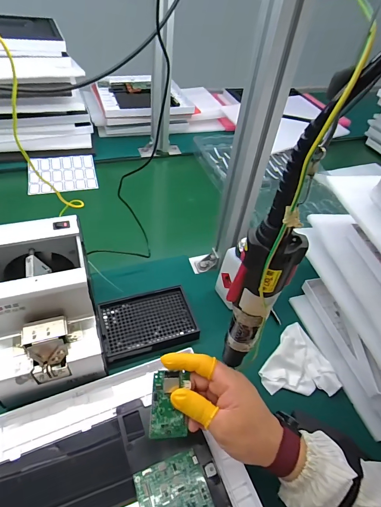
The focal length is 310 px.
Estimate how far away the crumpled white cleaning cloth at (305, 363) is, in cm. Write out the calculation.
Edge pixels: (282, 332), (333, 395)
Actual size ≈ 12.1 cm
Size in pixels = √((333 - 282)² + (395 - 332)²) = 81 px
Distance from the camera = focal length · actual size / size in pixels = 310 · 12.1 / 81 = 46.3 cm
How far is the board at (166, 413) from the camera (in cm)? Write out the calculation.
Edge pixels: (170, 371), (168, 438)
Actual size ≈ 7.0 cm
Size in pixels = √((170 - 168)² + (438 - 371)²) = 67 px
Distance from the camera = focal length · actual size / size in pixels = 310 · 7.0 / 67 = 32.4 cm
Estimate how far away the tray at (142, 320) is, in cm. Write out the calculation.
Edge pixels: (101, 336), (191, 313)
Actual size ≈ 14.1 cm
Size in pixels = √((191 - 101)² + (336 - 313)²) = 93 px
Distance from the camera = focal length · actual size / size in pixels = 310 · 14.1 / 93 = 47.0 cm
